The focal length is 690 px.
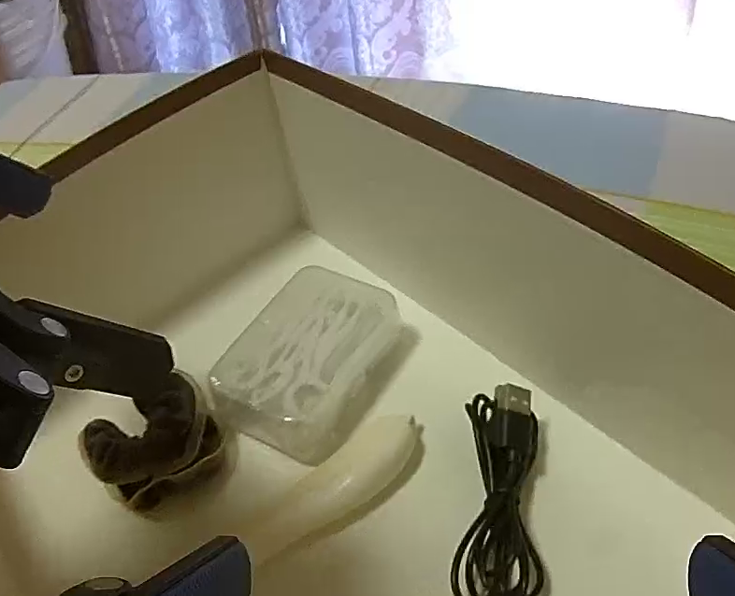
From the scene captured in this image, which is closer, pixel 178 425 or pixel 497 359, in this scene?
pixel 178 425

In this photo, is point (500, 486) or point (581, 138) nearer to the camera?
point (500, 486)

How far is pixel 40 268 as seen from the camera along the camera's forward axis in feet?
1.019

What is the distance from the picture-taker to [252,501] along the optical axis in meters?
0.288

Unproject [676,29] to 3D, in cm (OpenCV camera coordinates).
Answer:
(56.5, -52.8, 116.9)

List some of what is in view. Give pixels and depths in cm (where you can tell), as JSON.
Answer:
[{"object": "box", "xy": [653, 326], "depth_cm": 22.3}, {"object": "clear case", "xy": [311, 368]}, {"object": "cable", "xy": [500, 503]}]

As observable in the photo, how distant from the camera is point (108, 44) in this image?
5.204 ft

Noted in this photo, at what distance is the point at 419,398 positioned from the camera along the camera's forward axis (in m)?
0.313

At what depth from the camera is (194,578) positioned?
0.103 m

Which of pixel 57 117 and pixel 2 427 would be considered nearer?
pixel 2 427

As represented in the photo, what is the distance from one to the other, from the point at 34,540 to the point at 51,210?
151 millimetres

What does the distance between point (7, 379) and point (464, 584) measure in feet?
0.616

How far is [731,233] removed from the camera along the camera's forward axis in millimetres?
368

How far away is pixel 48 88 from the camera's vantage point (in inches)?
25.00

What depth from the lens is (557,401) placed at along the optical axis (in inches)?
11.76

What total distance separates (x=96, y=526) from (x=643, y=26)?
127.5 cm

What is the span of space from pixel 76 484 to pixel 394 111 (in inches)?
8.74

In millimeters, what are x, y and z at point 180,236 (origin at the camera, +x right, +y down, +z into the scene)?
(-99, -33, 361)
